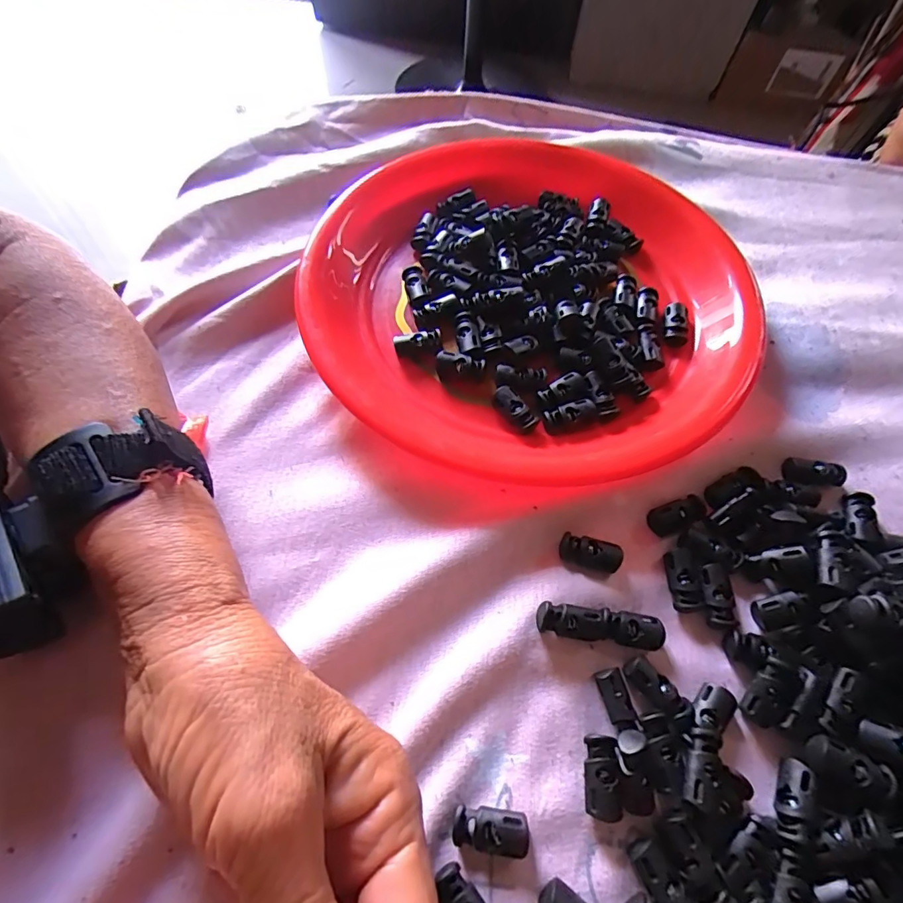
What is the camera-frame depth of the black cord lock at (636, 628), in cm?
21.0
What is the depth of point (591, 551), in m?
0.220
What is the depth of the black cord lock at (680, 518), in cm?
23.7
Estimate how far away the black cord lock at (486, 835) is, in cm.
17.7
